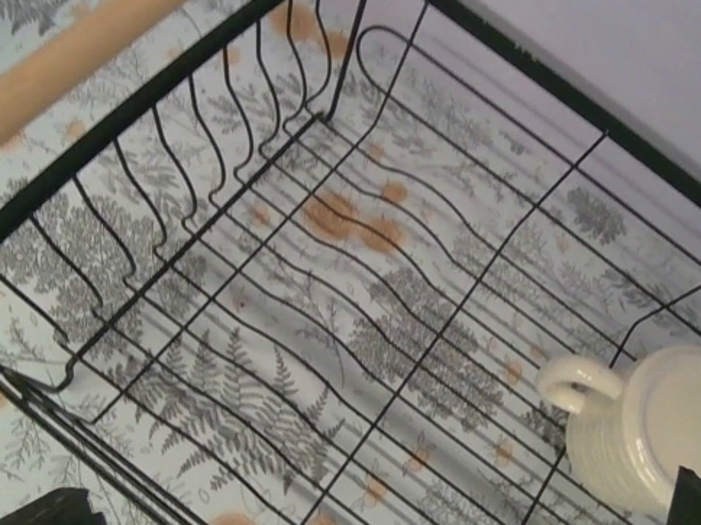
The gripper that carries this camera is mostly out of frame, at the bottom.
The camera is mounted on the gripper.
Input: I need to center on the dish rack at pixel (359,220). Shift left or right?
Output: The answer is left.
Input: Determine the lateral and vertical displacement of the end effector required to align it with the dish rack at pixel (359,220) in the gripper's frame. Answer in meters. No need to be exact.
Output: The alignment correction needed for the dish rack at pixel (359,220) in gripper coordinates is 0.03 meters left and 0.08 meters down.
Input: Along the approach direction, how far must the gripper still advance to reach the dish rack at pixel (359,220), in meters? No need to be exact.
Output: Roughly 0.38 meters.
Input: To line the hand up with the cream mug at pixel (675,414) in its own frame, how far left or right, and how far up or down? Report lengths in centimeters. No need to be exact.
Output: Aligning the claw with the cream mug at pixel (675,414) in the gripper's frame takes 16 centimeters right and 14 centimeters down.
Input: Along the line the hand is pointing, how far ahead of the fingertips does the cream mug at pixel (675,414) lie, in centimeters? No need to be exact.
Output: 22 centimeters forward.
